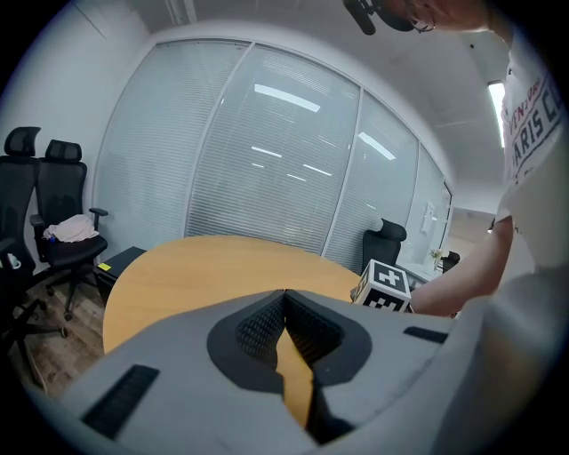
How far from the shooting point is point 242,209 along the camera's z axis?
89.0 centimetres

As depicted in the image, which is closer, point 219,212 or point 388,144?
point 219,212

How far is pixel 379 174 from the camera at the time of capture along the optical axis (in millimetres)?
1081

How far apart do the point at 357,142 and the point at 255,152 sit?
87.2 cm

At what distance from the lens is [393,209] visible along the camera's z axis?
3.971 feet

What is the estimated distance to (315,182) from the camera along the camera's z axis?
964 mm

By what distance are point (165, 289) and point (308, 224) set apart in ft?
3.034

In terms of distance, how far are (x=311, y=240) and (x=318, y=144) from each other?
29.53 inches

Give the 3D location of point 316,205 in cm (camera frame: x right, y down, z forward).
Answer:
(25.0, -15.4, 100.4)

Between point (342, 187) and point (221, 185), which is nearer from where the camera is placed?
point (221, 185)

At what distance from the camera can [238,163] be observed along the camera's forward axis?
0.823 m

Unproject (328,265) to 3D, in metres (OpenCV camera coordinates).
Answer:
(0.267, 0.240, 0.771)

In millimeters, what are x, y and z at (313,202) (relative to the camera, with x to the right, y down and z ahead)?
(220, -179, 992)

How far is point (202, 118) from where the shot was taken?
695mm

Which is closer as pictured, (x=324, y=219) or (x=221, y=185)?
(x=221, y=185)

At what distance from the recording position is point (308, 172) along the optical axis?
93.7 centimetres

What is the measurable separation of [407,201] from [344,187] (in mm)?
1007

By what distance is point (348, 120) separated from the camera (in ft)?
2.997

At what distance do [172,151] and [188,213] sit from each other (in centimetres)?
46.2

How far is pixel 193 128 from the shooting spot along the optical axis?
697 mm

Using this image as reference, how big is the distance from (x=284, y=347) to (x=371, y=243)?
117.2cm
